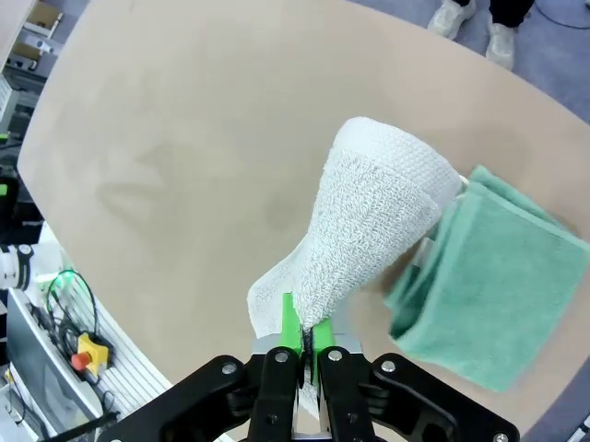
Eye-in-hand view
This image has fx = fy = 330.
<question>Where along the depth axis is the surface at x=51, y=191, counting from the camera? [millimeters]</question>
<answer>595</answer>
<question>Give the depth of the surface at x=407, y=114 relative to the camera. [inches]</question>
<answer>13.6</answer>
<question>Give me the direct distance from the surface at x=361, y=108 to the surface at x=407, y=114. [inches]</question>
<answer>2.1</answer>
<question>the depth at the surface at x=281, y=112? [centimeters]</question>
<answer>39.8</answer>
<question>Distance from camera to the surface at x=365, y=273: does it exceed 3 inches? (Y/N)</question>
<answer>Y.</answer>
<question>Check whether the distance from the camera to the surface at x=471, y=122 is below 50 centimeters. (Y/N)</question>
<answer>Y.</answer>
